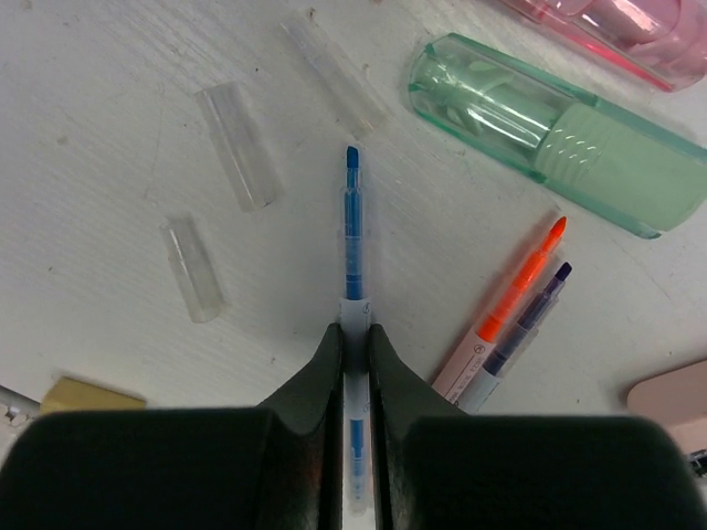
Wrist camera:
Prompt: So how far away from us is the surface at [510, 124] in this picture?
(A) 106 mm
(B) 368 mm
(C) 198 mm
(D) 57 mm
Response: A

Prompt: What's the spatial distance between the surface at [264, 192] and the surface at [510, 124]?
(A) 69 mm
(B) 41 mm
Response: A

Prompt: Is distance camera to the surface at [508, 169] smaller than 220 mm?
(A) Yes
(B) No
Response: A

Prompt: What's the spatial distance between the surface at [445, 155] and the surface at [487, 57]?
(A) 17 mm
(B) 28 mm
Response: B

